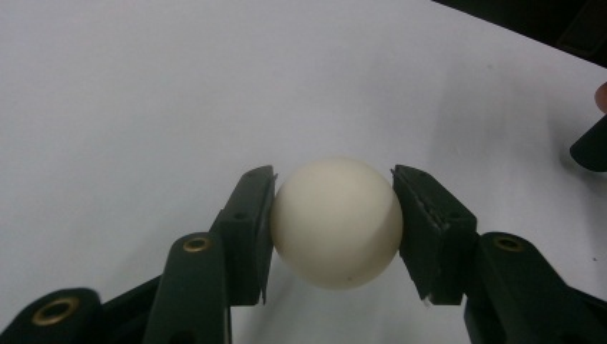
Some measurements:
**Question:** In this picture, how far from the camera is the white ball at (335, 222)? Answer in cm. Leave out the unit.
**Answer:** 6.9

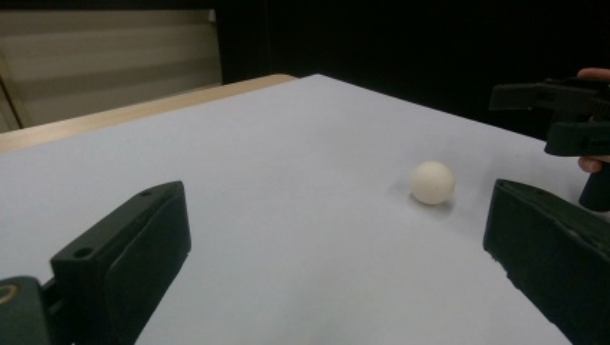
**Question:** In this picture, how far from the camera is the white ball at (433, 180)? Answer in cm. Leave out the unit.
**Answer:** 27.6

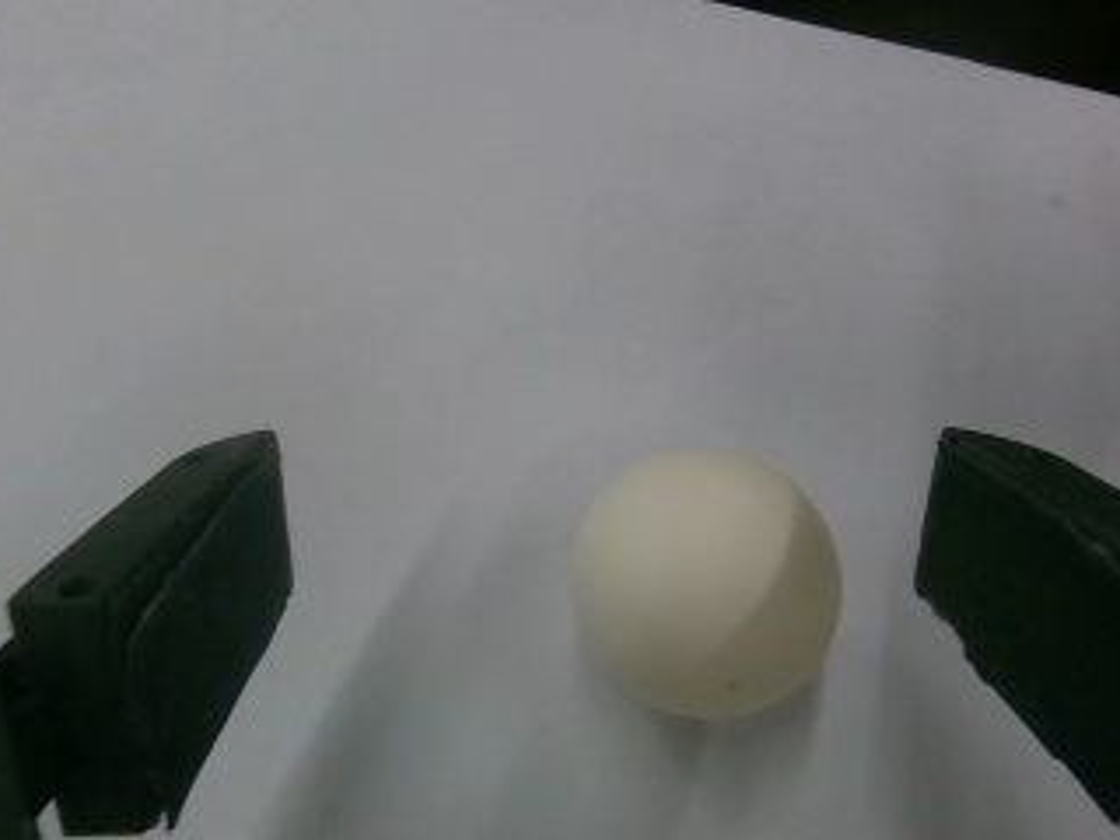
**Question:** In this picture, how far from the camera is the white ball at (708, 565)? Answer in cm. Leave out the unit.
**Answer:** 10.1

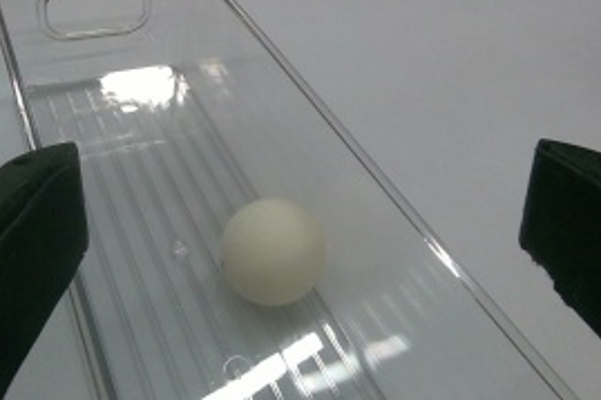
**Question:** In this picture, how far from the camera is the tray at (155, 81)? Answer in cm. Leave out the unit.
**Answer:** 28.7

